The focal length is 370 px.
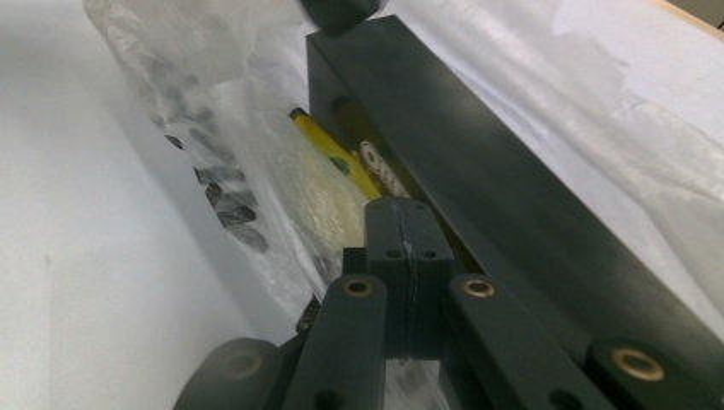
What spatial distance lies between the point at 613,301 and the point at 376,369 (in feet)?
0.296

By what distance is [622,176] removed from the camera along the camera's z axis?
20.3cm

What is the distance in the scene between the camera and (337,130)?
0.569ft

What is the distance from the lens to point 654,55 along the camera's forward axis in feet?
0.897

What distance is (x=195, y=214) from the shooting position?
0.574ft

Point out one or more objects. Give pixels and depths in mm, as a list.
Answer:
- long black box (514, 180): 130 mm

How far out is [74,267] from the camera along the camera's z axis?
0.158 meters

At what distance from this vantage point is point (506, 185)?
0.423 ft

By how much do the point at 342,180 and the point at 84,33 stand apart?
0.725 feet

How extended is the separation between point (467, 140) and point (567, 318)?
7.4cm

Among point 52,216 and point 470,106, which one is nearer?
point 470,106

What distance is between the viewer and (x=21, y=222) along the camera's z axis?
0.552 ft

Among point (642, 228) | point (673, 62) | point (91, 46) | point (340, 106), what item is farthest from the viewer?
point (673, 62)

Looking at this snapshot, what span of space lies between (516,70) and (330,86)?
153 millimetres

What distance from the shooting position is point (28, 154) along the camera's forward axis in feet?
0.621

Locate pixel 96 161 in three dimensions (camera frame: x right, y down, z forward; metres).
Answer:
(-0.136, -0.022, 0.189)

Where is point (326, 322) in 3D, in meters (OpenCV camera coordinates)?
(-0.006, 0.020, 0.062)

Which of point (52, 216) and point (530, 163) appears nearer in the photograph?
point (530, 163)
